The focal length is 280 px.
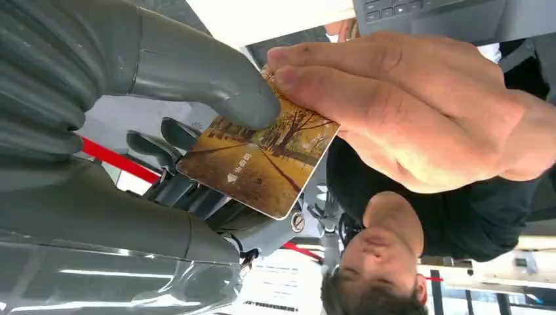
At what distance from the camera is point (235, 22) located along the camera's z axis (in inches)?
19.41

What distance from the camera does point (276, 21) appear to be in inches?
19.23

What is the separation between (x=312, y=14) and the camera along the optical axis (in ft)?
1.54
